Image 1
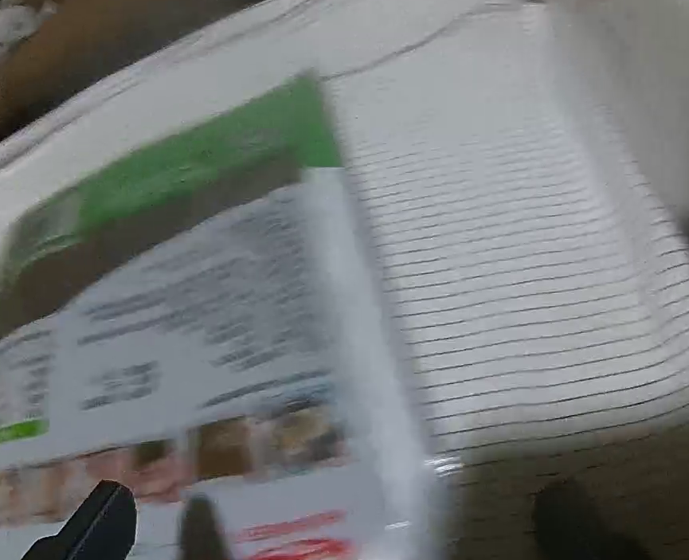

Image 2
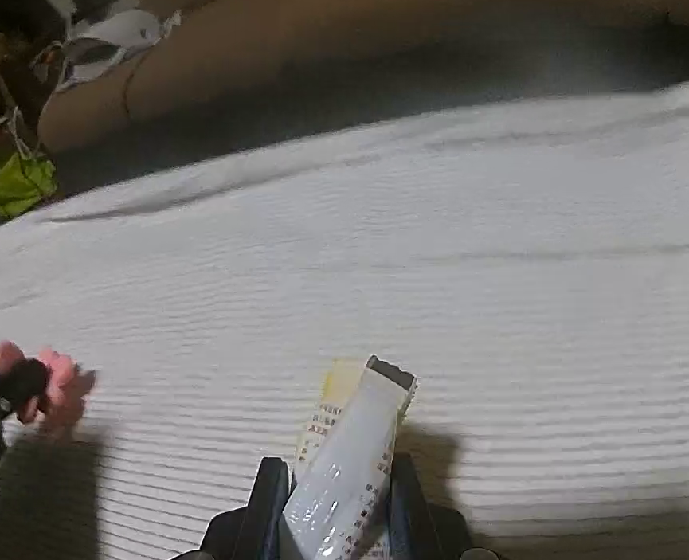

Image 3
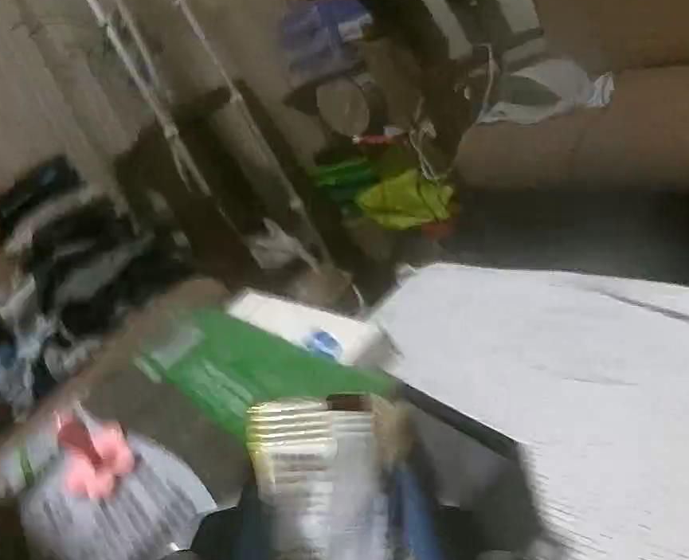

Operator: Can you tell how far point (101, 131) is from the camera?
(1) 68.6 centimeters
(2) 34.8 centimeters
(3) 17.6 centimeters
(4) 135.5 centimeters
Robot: (4) 135.5 centimeters
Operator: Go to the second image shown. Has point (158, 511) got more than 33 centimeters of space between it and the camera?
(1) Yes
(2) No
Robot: (2) No
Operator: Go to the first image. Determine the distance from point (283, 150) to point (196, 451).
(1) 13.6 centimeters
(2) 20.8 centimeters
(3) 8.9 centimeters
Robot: (1) 13.6 centimeters
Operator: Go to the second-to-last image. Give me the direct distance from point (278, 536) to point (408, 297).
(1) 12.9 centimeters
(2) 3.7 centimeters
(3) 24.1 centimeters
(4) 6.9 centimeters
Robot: (1) 12.9 centimeters
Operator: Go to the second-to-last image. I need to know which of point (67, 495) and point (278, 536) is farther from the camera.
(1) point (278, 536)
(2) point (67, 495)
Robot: (2) point (67, 495)
